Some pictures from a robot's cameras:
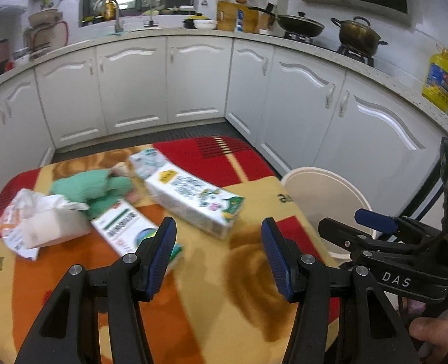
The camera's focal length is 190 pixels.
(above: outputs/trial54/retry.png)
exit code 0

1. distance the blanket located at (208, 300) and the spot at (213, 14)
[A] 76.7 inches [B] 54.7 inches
A
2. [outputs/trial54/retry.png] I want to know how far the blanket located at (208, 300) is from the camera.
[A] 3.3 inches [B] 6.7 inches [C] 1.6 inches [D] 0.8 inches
B
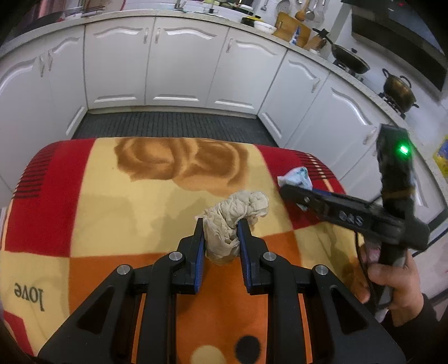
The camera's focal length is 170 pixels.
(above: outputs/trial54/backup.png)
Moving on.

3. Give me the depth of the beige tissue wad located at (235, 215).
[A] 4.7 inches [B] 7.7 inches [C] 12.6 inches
A
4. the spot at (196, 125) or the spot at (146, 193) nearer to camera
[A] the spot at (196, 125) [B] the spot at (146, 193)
B
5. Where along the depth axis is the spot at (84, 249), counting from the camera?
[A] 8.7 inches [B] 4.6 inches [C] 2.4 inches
B
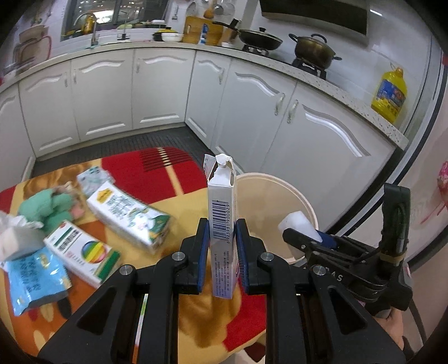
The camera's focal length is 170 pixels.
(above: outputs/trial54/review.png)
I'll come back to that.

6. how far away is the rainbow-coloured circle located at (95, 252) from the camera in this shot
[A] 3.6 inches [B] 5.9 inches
B
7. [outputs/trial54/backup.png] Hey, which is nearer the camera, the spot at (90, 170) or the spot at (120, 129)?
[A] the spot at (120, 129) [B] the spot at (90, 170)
B
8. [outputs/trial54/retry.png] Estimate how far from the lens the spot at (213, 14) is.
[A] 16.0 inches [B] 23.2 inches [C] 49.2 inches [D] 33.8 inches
C
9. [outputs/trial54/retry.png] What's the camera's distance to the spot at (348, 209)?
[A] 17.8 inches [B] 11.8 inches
A
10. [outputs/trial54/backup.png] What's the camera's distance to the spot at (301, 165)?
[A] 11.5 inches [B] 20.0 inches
A
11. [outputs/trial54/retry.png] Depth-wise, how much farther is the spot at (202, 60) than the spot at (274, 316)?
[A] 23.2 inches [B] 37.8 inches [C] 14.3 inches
B
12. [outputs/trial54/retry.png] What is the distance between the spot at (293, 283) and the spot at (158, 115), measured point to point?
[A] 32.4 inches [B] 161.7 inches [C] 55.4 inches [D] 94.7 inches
C
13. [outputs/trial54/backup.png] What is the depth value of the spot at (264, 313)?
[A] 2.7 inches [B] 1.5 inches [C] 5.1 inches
C
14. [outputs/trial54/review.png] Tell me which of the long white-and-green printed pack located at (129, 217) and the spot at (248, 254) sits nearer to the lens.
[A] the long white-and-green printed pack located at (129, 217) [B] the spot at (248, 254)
B
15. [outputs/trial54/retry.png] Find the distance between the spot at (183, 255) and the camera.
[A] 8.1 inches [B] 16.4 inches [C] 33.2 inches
A
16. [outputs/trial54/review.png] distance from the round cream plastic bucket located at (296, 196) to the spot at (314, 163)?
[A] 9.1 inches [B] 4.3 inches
A
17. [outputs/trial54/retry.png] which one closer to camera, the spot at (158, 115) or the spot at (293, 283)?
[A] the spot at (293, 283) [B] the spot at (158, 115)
A
